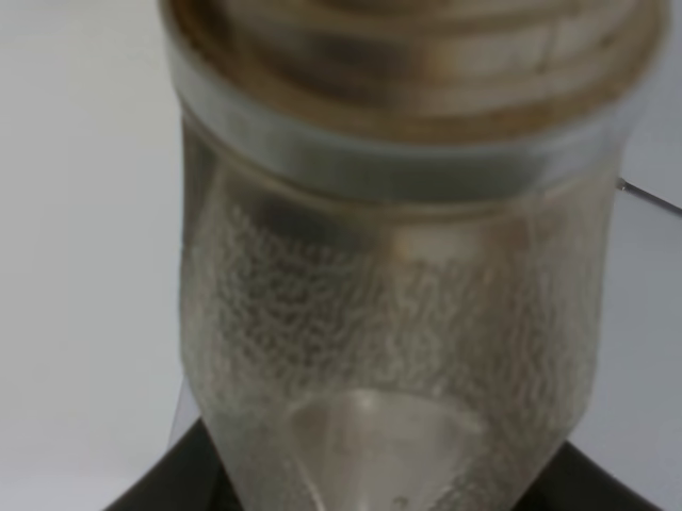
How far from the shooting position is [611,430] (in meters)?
0.34

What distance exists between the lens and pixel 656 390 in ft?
1.07

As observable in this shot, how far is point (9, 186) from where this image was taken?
0.26 meters

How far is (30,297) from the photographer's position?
0.29 metres

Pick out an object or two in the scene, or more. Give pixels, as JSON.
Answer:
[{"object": "bottle", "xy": [394, 309]}]

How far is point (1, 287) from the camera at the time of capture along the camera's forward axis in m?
0.27
